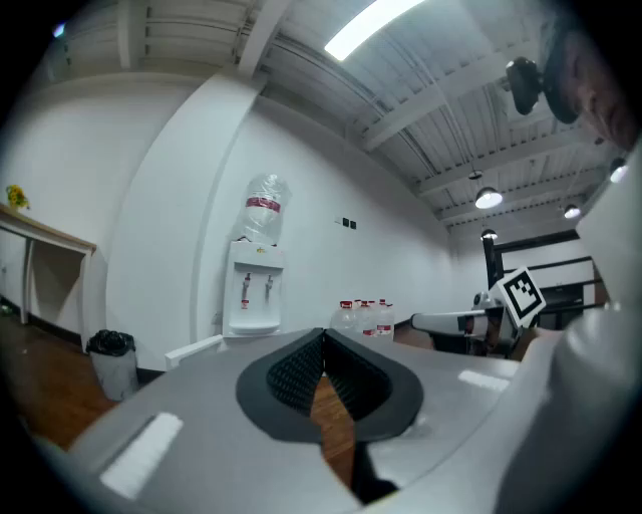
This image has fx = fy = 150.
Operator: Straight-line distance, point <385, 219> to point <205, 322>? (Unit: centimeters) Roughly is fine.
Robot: 243 centimeters.
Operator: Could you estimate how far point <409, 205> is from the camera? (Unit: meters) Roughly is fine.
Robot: 2.80 meters.
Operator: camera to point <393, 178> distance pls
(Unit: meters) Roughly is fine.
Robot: 2.56 meters.
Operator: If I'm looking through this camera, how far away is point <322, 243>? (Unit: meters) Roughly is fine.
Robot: 1.46 meters.
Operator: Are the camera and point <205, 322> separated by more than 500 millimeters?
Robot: Yes.
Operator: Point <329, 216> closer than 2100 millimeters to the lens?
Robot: Yes.
